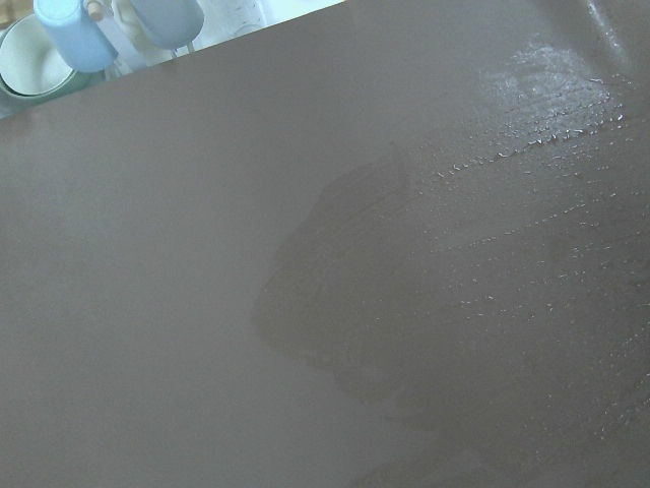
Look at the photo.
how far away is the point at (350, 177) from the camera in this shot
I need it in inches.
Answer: 19 inches or so.
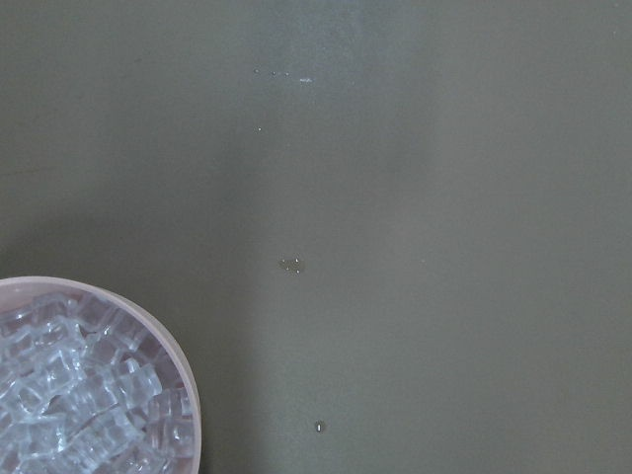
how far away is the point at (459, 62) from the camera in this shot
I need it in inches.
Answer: 15 inches or so.
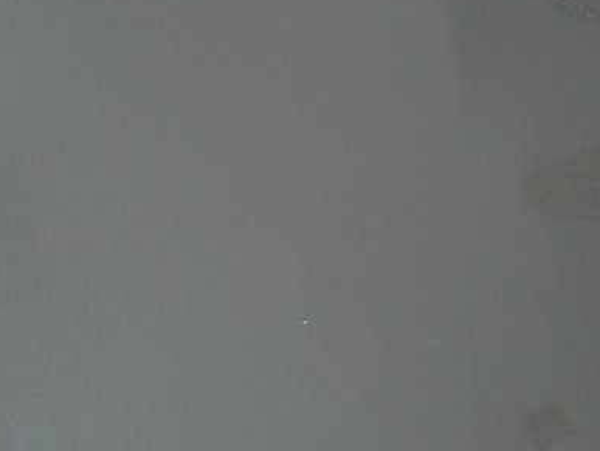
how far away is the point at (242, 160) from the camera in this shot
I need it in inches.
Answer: 13 inches or so.
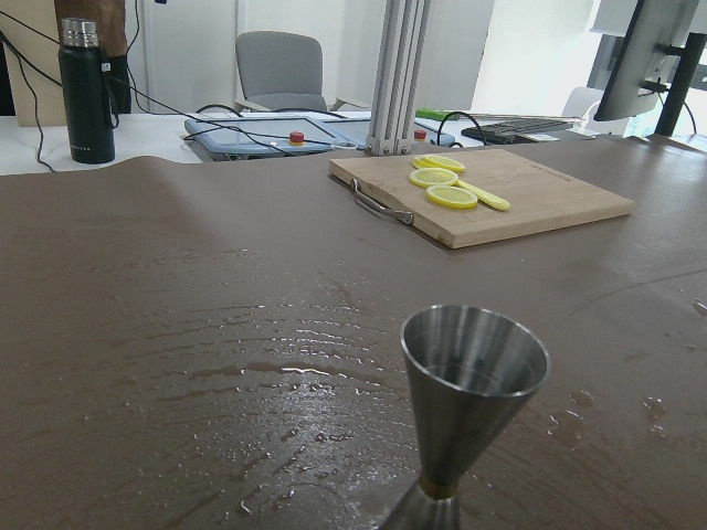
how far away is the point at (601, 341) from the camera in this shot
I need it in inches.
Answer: 15 inches or so.
